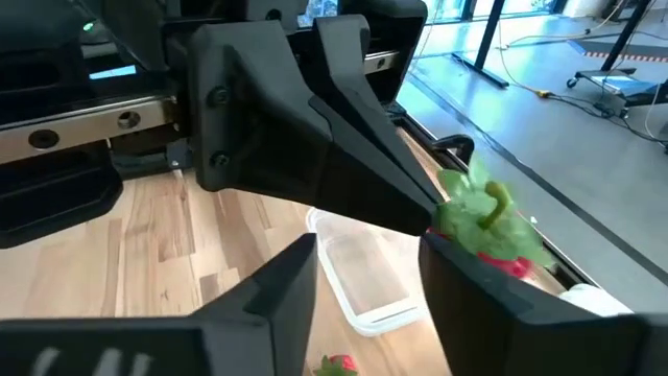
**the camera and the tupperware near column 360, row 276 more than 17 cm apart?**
yes

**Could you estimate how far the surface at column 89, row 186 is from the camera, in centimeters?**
11 cm

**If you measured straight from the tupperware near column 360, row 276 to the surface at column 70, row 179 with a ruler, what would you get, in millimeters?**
340 mm

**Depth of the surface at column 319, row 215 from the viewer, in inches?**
19 in

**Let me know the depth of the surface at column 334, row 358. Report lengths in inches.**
13 in

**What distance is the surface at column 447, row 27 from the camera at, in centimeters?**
420 cm

